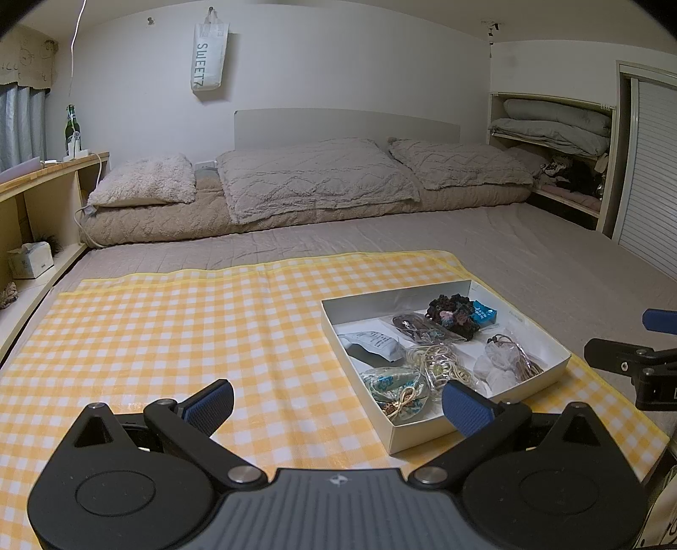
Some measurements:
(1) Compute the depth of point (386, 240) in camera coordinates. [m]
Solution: 0.90
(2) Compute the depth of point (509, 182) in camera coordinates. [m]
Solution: 1.27
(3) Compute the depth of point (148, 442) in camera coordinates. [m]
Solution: 0.08
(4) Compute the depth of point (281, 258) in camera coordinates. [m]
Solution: 0.78
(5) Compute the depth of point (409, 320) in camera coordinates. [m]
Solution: 0.53
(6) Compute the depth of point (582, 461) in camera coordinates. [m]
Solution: 0.05
